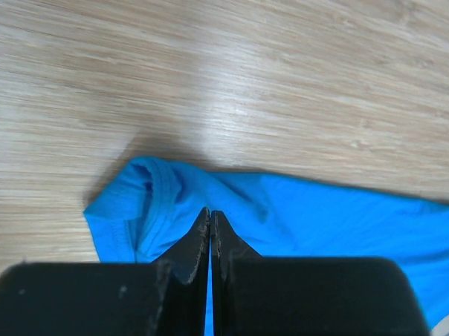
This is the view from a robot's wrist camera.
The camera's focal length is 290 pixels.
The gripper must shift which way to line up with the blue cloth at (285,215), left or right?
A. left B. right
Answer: B.
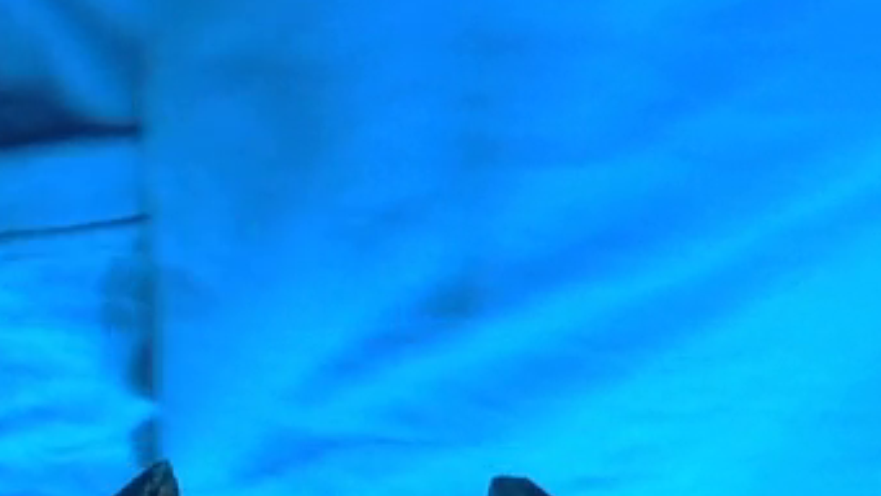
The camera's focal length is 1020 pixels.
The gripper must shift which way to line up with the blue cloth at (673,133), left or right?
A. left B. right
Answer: B.
